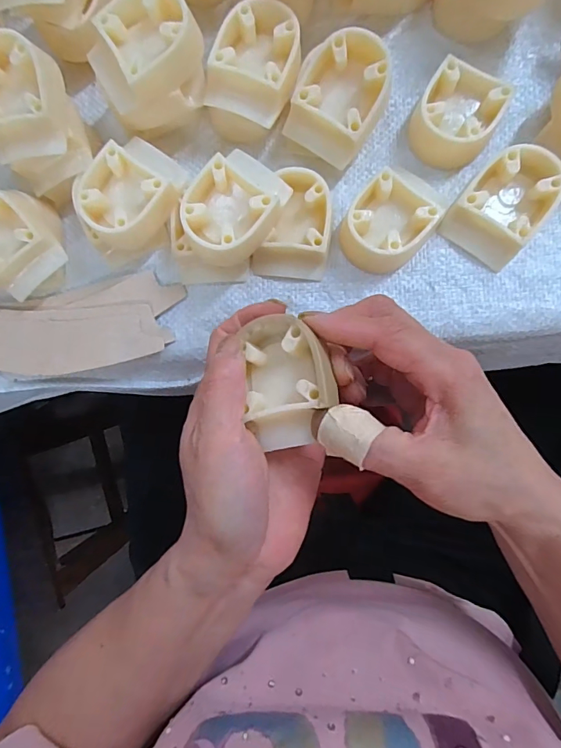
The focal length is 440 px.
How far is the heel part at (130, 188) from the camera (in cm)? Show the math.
Endpoints: (159, 150), (91, 242)
Actual size ≈ 7.0 cm
Size in the image = √((159 − 91)² + (242 − 150)²) = 114 px
Depth = focal length × actual size / size in the image = 440 × 7.0 / 114 = 27.0 cm
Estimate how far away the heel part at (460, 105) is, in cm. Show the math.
Endpoints: (481, 70), (429, 165)
Actual size ≈ 6.4 cm
Size in the image = √((481 − 429)² + (165 − 70)²) = 108 px
Depth = focal length × actual size / size in the image = 440 × 6.4 / 108 = 26.1 cm
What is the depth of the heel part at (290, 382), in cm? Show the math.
Endpoints: (286, 313), (286, 449)
Actual size ≈ 6.4 cm
Size in the image = 449 − 313 = 136 px
Depth = focal length × actual size / size in the image = 440 × 6.4 / 136 = 20.7 cm
